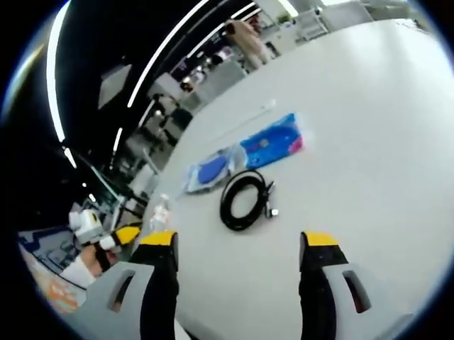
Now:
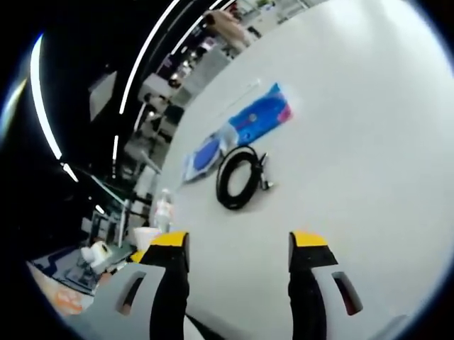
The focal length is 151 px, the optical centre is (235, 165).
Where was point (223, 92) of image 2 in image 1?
[235, 107]
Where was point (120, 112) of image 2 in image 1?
[128, 106]
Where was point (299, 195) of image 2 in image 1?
[300, 227]
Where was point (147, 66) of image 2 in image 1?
[161, 65]
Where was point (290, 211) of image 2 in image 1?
[290, 240]
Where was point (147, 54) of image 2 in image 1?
[163, 53]
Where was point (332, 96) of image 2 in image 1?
[344, 135]
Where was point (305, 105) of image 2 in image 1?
[317, 140]
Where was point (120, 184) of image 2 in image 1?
[118, 179]
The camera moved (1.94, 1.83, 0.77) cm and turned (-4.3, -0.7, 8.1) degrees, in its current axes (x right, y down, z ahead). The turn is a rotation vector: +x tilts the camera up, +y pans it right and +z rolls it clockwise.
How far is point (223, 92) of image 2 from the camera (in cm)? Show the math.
In image 1: (235, 107)
Lens distortion: too large to triangulate
Estimated depth ≈ 56.6 cm
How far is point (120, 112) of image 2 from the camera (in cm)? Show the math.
In image 1: (128, 106)
Lens distortion: too large to triangulate
Estimated depth ≈ 351.9 cm
